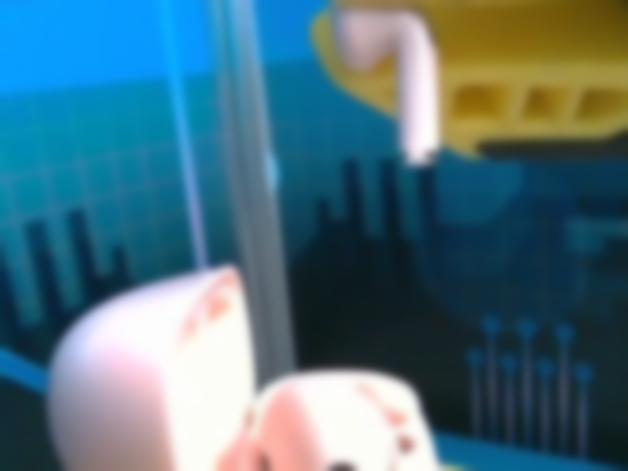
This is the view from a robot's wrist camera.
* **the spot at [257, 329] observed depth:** 33.3 inches
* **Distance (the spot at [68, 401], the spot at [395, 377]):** 29.9 inches
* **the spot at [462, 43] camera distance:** 4.7 inches
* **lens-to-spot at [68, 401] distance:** 2.4 inches
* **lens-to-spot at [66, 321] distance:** 25.0 inches
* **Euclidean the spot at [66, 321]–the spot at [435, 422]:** 16.0 inches
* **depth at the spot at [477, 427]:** 29.8 inches
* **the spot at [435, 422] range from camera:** 30.9 inches
